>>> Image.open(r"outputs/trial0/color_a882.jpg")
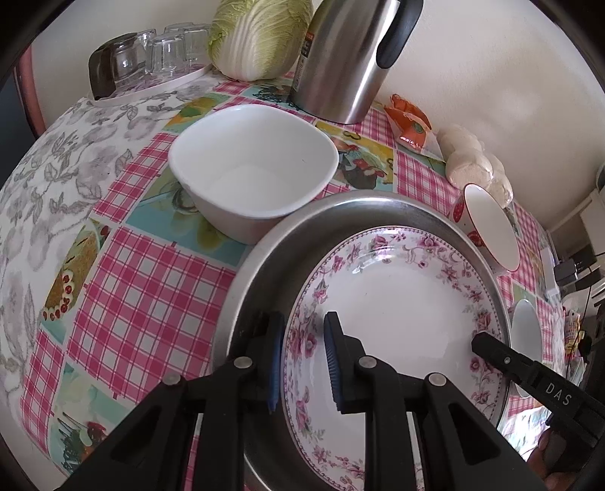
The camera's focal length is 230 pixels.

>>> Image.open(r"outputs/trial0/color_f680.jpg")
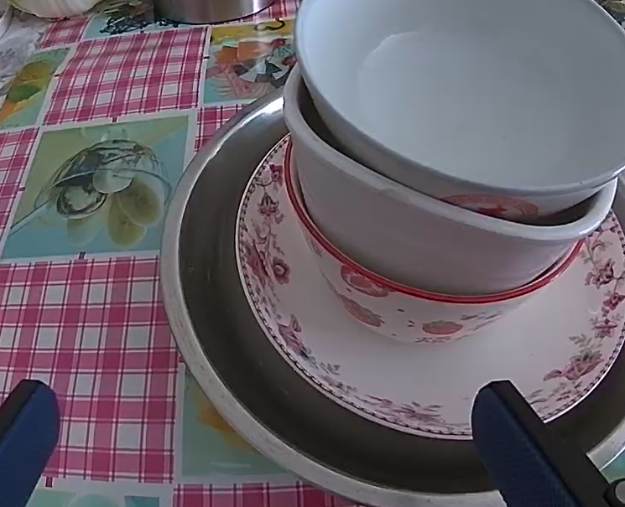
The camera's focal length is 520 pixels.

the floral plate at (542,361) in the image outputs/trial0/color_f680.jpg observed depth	203mm
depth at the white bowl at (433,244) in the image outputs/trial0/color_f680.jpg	135mm
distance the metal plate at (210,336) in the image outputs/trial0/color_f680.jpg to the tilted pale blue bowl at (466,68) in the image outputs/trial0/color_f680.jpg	132mm
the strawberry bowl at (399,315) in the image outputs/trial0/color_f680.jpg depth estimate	169mm
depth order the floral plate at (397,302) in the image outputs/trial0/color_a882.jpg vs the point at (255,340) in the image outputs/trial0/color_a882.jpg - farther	the floral plate at (397,302) in the image outputs/trial0/color_a882.jpg
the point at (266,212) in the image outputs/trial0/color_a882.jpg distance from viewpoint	121mm
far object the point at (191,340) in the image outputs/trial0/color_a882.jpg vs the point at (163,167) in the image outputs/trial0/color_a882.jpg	the point at (163,167) in the image outputs/trial0/color_a882.jpg
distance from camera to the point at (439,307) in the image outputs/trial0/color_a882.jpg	158mm
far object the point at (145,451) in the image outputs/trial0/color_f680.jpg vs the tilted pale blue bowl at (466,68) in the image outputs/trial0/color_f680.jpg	the point at (145,451) in the image outputs/trial0/color_f680.jpg
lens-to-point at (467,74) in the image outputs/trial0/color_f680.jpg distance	165mm
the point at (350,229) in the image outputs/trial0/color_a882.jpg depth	138mm
